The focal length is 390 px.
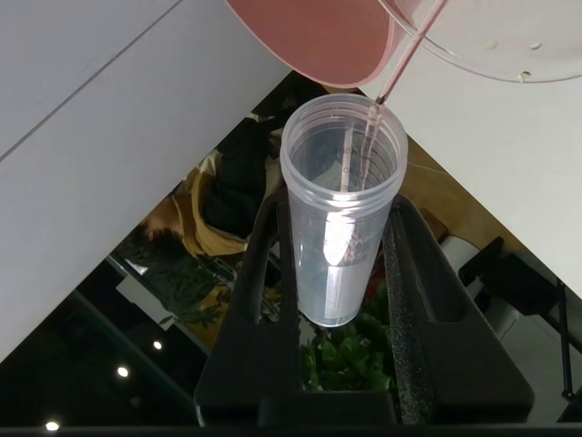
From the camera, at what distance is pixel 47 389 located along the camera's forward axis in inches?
102.08

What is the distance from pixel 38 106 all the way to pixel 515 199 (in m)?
0.411

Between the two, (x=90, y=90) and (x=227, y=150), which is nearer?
(x=90, y=90)

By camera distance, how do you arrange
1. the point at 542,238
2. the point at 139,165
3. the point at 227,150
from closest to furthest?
the point at 542,238 < the point at 139,165 < the point at 227,150

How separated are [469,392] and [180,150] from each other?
0.637 metres

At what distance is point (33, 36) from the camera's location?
0.284 meters

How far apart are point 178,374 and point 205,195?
2.170m

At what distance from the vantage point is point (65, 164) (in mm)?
426

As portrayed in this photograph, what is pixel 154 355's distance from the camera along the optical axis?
2.833m

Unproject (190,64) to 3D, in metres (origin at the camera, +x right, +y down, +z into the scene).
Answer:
(-0.121, -0.187, 0.477)

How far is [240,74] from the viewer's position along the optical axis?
2.011 feet

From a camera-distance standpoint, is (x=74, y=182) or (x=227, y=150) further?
(x=227, y=150)

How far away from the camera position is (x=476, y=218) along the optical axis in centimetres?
205.7

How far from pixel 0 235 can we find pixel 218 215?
67.8 cm

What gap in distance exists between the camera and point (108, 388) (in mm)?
2707

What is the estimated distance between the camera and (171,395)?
2.782 metres

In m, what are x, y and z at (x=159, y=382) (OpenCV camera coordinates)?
(-0.923, 1.157, 2.791)

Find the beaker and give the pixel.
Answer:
[527,43]
